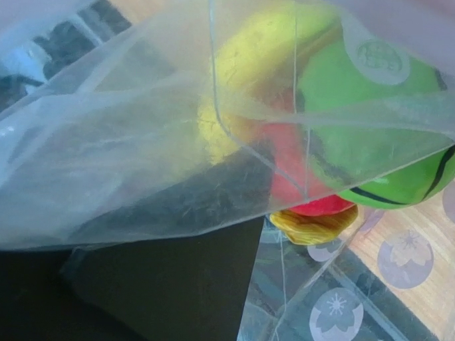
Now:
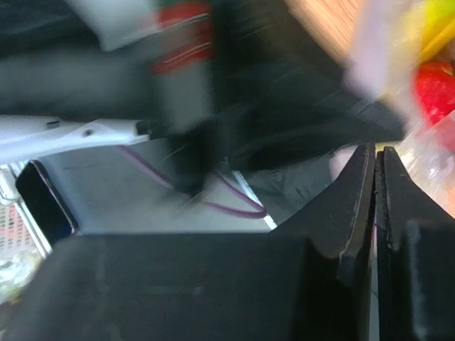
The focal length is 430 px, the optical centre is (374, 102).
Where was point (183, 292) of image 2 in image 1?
on the gripper
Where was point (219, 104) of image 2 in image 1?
moved
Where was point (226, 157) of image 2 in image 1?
moved
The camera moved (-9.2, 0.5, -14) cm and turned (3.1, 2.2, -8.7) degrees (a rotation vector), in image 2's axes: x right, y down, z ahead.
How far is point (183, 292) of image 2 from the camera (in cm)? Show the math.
In image 1: it moves with the camera, so can't triangulate
Estimated depth ≈ 3.5 cm
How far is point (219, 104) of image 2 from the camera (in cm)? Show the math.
In image 1: it moved, so can't triangulate
Estimated depth ≈ 14.4 cm
